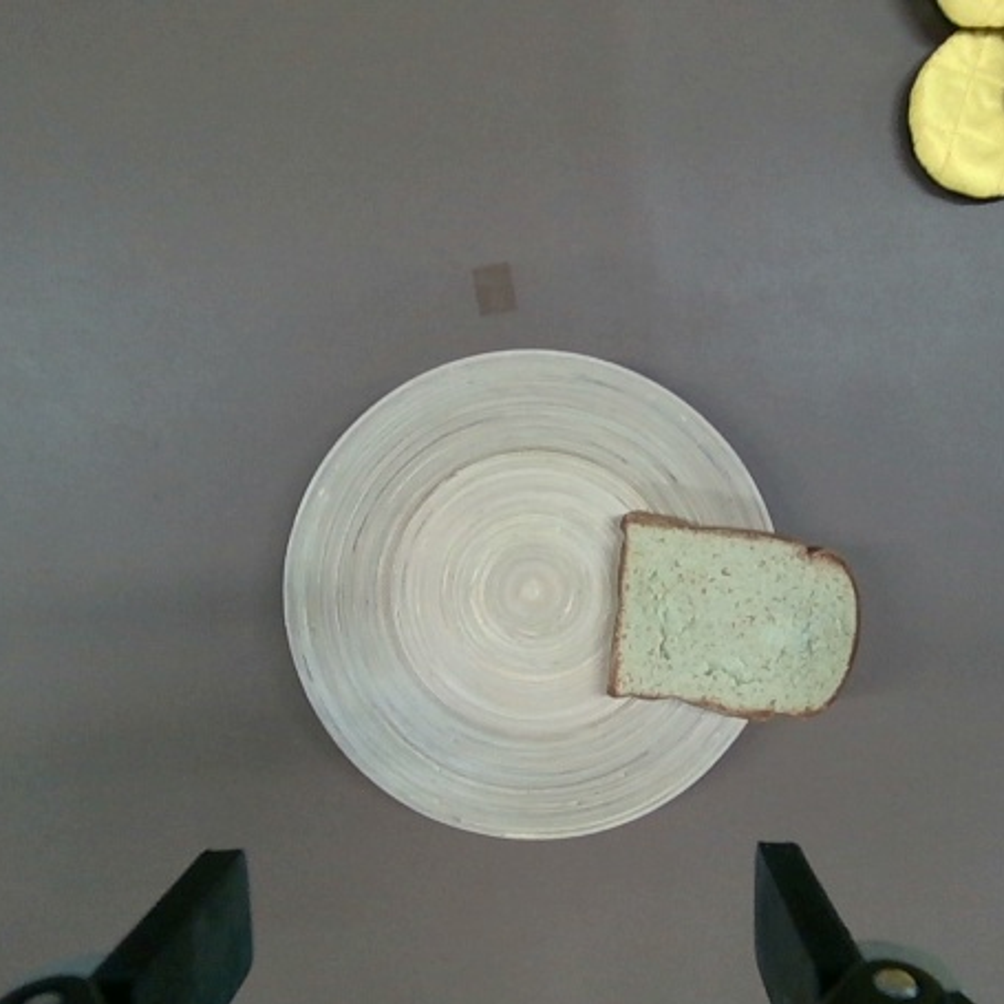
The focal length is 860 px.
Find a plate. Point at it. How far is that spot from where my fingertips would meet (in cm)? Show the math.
Where the fingertips would meet: at (507, 862), depth ≈ 16.4 cm
Plate: at (457, 539), depth ≈ 53.9 cm
Ahead = object depth - fingertip depth = 53.9 - 16.4 = 37.5 cm
Right of the fingertips ≈ -5.4 cm
Down from the fingertips ≈ -6.2 cm
Total distance = √(ahead² + right² + down²) = √(37.5² + (-5.4)² + (-6.2)²) = 38.4 cm
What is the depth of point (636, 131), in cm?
51.6
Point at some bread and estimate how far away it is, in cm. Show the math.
Position in the image: (738, 618)
Opposite edges: (618, 602), (855, 642)
Span in pixels = √((855 - 618)² + (642 - 602)²) = 240 px
Physical span ≈ 13.9 cm
Depth = focal length × physical span / span in pixels = 860 × 13.9 / 240 = 49.8 cm
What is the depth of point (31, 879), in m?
0.573
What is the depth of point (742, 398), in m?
0.541
